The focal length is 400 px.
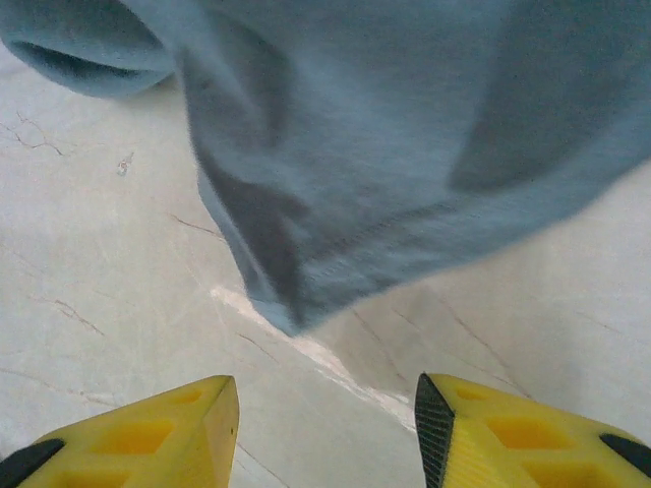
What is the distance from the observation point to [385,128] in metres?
0.107

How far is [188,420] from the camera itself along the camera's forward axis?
70mm

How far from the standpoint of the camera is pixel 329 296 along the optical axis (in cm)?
12.2

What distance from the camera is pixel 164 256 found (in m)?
0.153

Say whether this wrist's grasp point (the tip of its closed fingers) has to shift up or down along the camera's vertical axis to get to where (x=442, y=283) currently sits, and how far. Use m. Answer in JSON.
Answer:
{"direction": "up", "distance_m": 0.024}

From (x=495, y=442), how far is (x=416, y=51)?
0.092 metres

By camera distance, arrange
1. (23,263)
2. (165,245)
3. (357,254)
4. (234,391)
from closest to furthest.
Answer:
(234,391), (357,254), (165,245), (23,263)

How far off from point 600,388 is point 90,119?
0.658ft

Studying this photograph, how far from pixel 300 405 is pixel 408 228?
70 millimetres

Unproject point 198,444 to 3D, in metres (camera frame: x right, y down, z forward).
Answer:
(-0.021, 0.035, 0.069)

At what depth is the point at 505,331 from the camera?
0.360 ft

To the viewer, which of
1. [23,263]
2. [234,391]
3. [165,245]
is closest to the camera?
[234,391]

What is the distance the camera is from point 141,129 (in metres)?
0.155

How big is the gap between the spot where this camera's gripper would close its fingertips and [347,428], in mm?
43

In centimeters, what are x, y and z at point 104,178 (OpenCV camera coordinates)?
(-8.9, -2.8, 16.4)

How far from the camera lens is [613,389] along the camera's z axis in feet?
0.331

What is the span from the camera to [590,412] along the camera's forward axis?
0.103m

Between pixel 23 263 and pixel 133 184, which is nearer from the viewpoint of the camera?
pixel 133 184

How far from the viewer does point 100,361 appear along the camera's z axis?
6.63 inches

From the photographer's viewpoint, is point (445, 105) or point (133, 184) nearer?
point (445, 105)

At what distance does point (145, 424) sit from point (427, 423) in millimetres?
56

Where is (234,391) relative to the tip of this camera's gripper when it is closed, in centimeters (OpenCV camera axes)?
(-2.2, -0.1, 0.1)

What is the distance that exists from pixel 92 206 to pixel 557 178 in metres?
0.170

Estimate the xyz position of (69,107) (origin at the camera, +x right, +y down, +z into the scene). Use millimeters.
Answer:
(-107, -59, 169)

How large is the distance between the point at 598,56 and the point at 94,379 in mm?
209

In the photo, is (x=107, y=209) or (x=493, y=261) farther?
(x=107, y=209)

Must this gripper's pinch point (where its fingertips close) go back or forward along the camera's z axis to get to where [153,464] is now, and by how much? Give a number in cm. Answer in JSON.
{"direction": "back", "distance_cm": 3.5}
